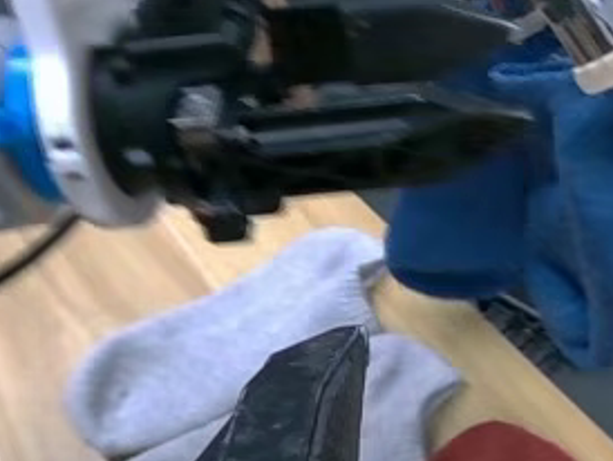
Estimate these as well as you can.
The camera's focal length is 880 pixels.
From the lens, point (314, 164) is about 227mm away.
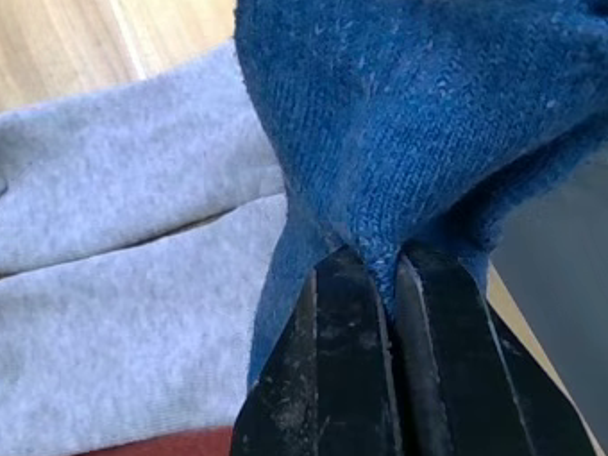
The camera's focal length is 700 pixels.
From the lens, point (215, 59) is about 317mm away.
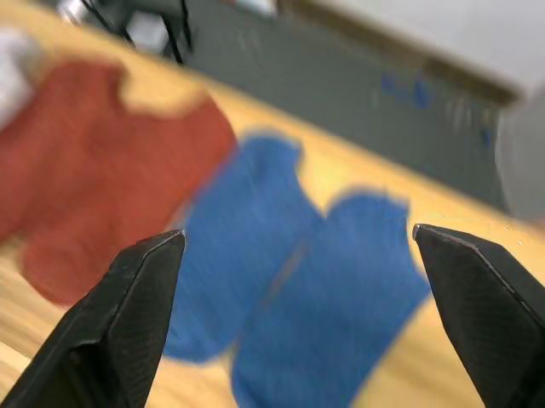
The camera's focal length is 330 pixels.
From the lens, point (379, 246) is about 236mm away.
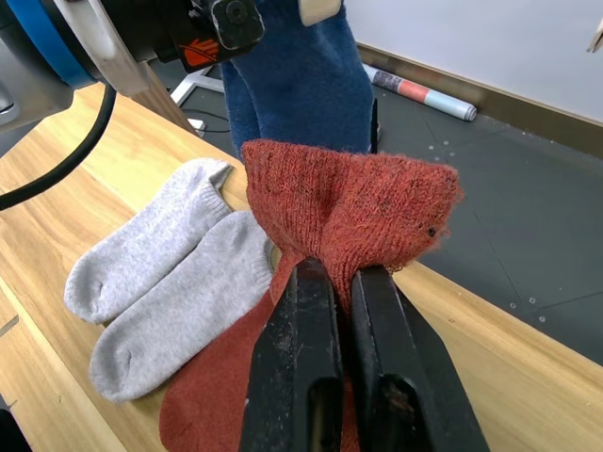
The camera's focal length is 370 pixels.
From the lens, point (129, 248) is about 339mm away.
